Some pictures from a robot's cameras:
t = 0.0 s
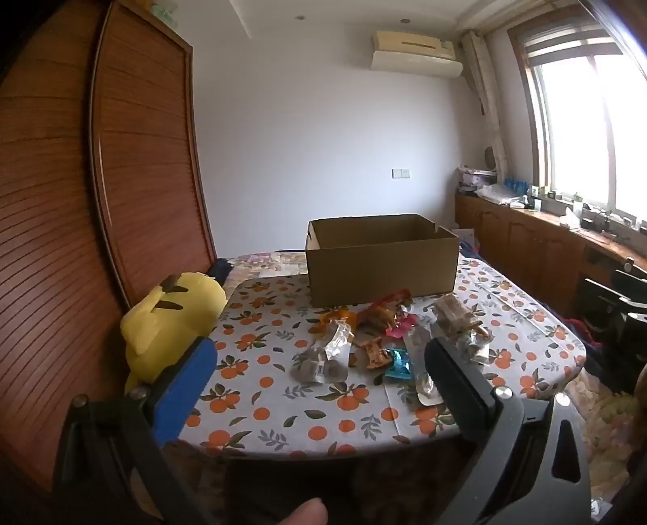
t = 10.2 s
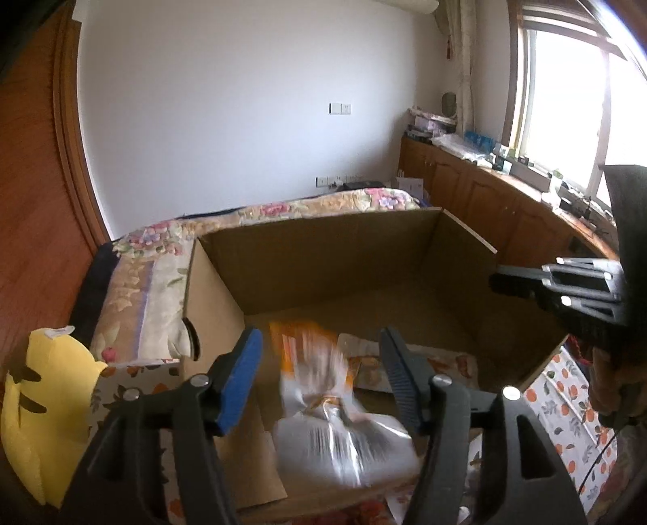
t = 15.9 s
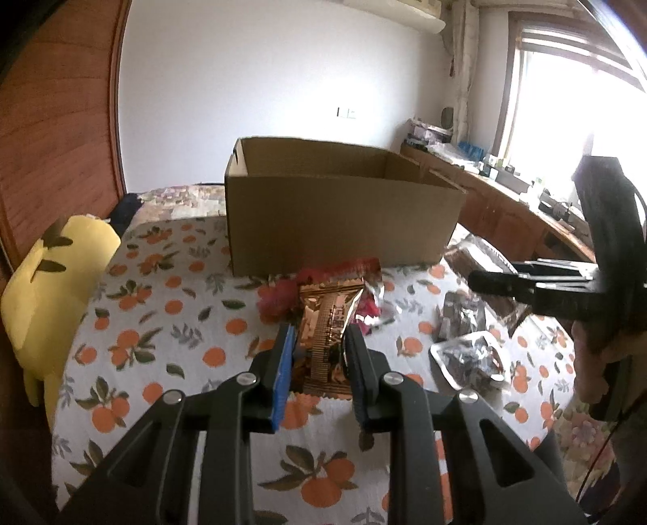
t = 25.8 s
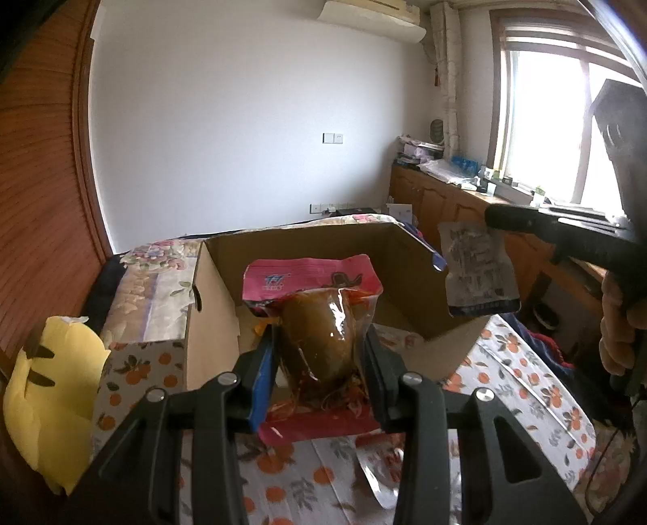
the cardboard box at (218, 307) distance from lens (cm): 29.4
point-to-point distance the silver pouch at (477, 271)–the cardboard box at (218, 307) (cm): 28.8
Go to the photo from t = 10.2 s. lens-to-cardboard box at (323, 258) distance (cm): 28.6
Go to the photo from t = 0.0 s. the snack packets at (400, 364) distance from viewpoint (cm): 30.1
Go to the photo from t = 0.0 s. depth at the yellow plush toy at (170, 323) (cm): 56.2
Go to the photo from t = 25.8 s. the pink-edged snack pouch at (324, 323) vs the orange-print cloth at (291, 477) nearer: pink-edged snack pouch
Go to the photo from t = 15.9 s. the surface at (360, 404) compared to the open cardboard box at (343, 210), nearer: surface at (360, 404)
